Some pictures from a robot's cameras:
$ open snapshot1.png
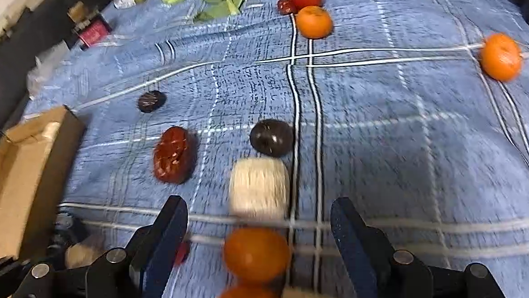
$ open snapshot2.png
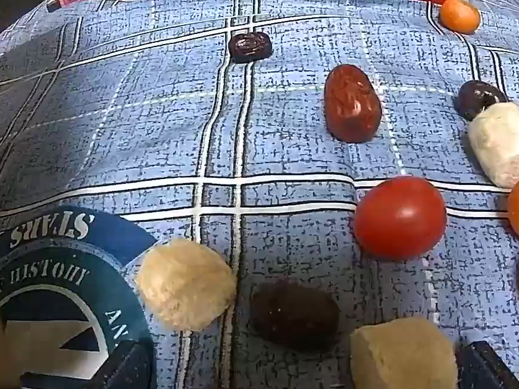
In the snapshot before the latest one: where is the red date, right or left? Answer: left
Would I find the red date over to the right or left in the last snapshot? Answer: right
